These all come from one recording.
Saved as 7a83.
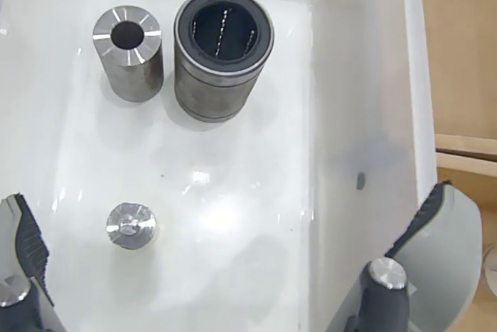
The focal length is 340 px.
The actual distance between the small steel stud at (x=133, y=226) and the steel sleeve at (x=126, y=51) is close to 3.8 inches.
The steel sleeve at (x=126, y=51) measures 1.4 inches across.
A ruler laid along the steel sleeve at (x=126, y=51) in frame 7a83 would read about 2.2 inches.
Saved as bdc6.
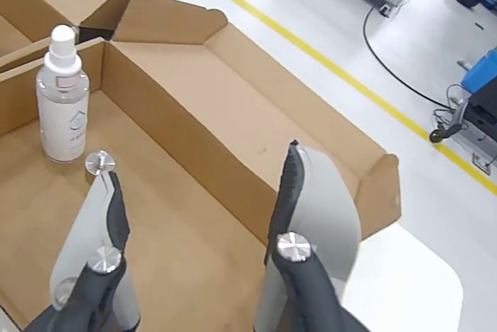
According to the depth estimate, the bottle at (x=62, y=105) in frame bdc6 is 11.0 inches from the camera.
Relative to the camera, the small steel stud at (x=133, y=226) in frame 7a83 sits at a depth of 6.9 inches.
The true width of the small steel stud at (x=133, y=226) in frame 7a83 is 1.0 inches.
